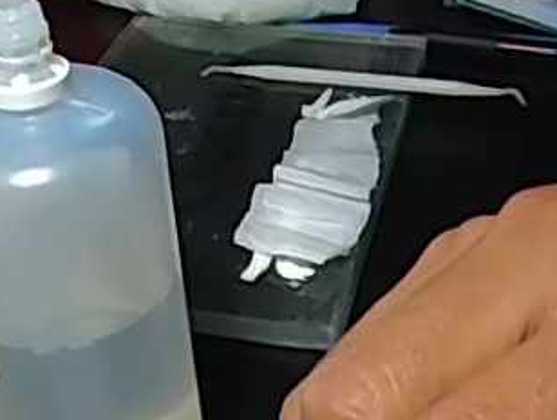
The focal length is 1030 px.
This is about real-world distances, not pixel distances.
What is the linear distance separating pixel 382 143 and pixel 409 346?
25.2 cm

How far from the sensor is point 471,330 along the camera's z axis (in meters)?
0.17

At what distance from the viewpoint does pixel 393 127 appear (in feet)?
1.39

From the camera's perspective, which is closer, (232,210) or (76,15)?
(232,210)

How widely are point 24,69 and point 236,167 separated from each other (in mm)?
181

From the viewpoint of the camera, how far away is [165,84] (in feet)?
1.50

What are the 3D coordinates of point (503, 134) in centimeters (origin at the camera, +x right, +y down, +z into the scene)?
(9.5, -3.2, 44.0)

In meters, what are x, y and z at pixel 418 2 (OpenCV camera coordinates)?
(0.072, -0.106, 0.525)

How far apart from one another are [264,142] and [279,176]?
0.04 m

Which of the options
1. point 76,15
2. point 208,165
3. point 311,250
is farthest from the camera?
point 76,15

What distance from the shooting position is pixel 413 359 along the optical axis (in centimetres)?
16.5

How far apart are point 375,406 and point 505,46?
0.35 m

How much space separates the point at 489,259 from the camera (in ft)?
0.58

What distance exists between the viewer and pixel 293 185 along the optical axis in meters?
0.38

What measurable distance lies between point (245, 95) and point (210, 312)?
0.13 m

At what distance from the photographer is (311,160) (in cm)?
40.1

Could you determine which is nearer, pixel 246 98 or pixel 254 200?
pixel 254 200

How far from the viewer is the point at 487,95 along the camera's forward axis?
435 mm

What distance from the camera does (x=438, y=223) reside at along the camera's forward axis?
0.46 meters

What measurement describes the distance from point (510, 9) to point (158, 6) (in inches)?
6.76

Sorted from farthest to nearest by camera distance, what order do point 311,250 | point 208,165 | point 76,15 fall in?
point 76,15
point 208,165
point 311,250

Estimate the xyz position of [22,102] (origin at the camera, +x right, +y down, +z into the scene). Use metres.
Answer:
(-0.058, -0.024, 0.229)
